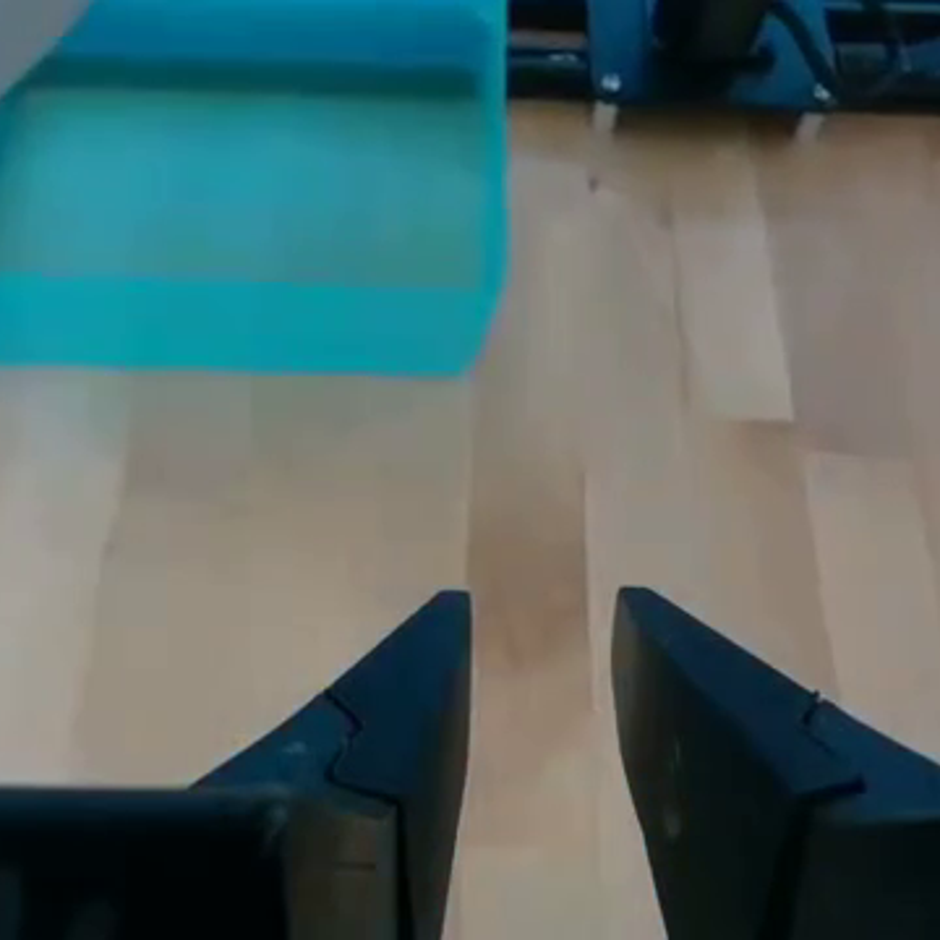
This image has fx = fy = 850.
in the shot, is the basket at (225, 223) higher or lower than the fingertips Higher.
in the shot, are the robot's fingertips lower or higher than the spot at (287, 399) Lower.
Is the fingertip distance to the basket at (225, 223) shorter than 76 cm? Yep.
